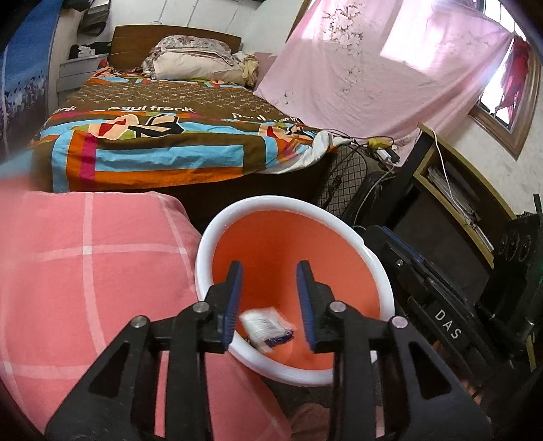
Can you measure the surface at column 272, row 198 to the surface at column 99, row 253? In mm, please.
250 millimeters

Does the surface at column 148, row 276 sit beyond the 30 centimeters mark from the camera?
no

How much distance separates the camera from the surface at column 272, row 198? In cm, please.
32.5 centimeters

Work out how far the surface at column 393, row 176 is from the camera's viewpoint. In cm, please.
63.3 centimeters

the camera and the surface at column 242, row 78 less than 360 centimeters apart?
yes

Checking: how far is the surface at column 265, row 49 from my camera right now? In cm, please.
153.9 centimeters

